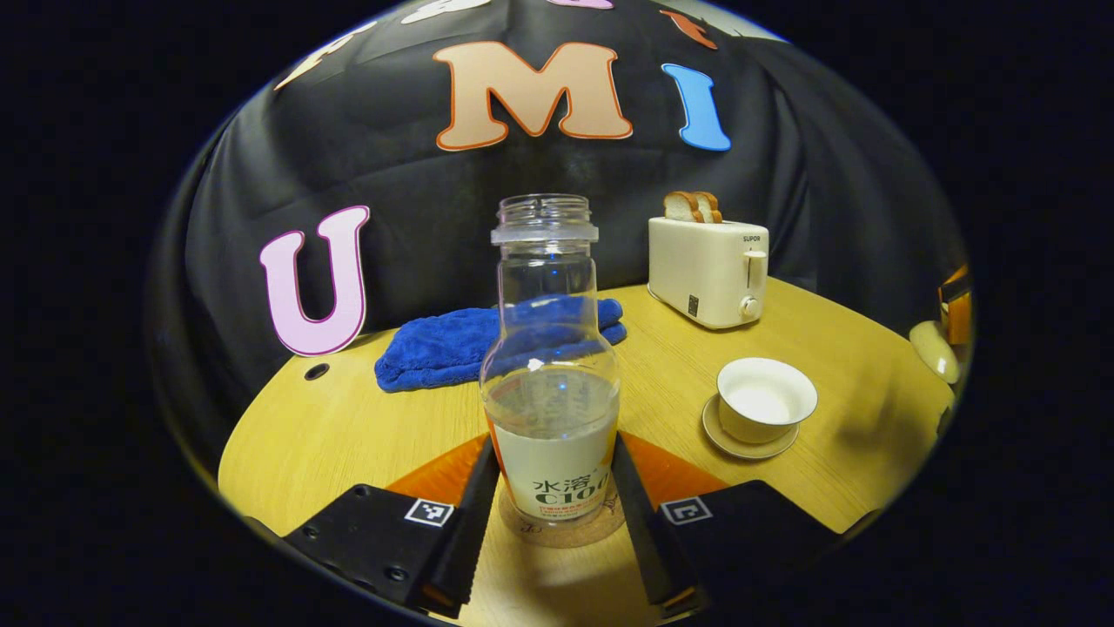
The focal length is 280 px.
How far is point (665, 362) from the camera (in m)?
0.294
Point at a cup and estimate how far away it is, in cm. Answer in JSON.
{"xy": [768, 393], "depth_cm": 17.1}
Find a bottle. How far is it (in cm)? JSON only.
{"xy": [551, 364], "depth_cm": 9.0}
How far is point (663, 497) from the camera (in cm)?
7.0
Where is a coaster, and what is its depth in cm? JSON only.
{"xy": [748, 451], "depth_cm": 14.4}
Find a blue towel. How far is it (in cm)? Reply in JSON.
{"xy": [439, 347], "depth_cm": 33.8}
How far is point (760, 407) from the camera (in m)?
0.164
